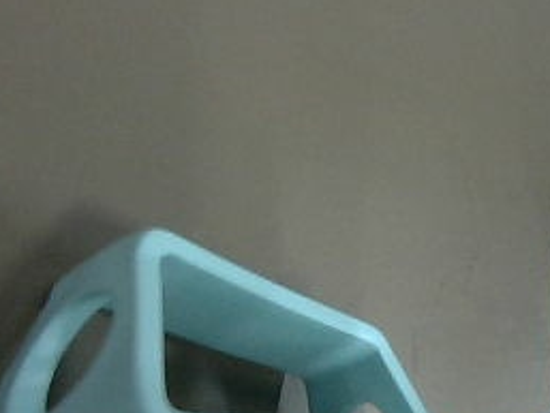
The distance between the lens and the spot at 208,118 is 19 centimeters.
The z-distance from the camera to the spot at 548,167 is 31 centimeters.
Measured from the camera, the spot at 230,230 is 19 centimeters away.
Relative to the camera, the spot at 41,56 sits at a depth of 16 centimeters.
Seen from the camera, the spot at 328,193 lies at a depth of 22 centimeters.
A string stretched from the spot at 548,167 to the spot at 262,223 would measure 15 centimeters.
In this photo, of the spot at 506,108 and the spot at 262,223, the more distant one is the spot at 506,108.
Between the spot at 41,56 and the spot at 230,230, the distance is 5 centimeters.
